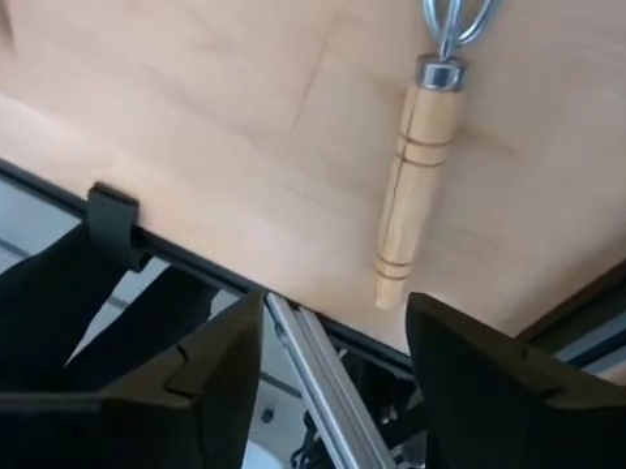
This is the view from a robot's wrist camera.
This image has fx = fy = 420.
I'd like to know how much farther the spot at [617, 339] is than the spot at [461, 51] from where the camera is. Reply in plain English.
1.6 in behind.

Range to the spot at [208, 95]? Reply in plain English.
Estimated at 6.2 in.

Give the depth of the spot at [28, 352] relative to the camera. Reply in plain English.
It's about 19.7 in away.

How far from the camera would you say the spot at [294, 280] is? Reply in plain English.
That's 8.6 in.

For this image, is the spot at [621, 300] less than 8 in away from the camera? Answer yes or no.
yes

In three-dimensional space, how far apart are the spot at [294, 280] and the spot at [506, 291]? Reply in plain English.
Somewhere around 3.9 in.

What's the depth to the spot at [506, 291]? Reply in plain English.
Looks like 7.0 in.

In the actual world, the spot at [28, 352] is how far from the spot at [461, 51]? Reply in plain English.
I'd say 22.9 in.

